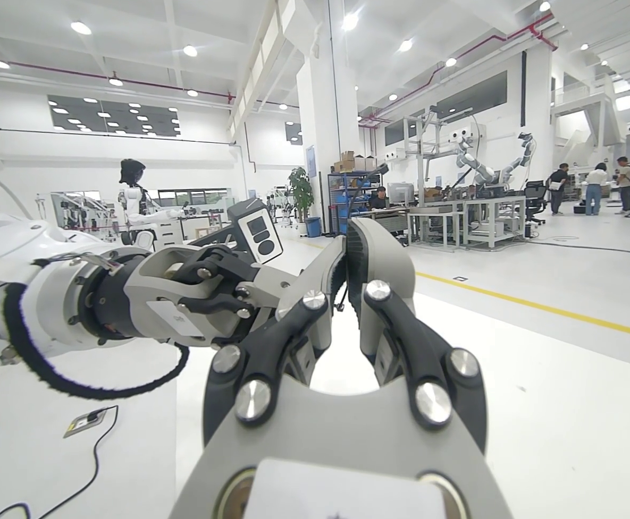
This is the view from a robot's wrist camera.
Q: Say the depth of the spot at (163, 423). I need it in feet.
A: 4.3 feet
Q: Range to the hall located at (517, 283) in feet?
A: 6.9 feet
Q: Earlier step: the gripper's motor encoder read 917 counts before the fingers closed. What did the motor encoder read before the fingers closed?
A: 917 counts
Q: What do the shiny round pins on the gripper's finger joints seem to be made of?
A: Silvery metal
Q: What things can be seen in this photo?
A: A gripper up close, another robotic gripper at the left, a potted plant, shelves with boxes, workbenches, robot arms, several people and a yellow floor line.
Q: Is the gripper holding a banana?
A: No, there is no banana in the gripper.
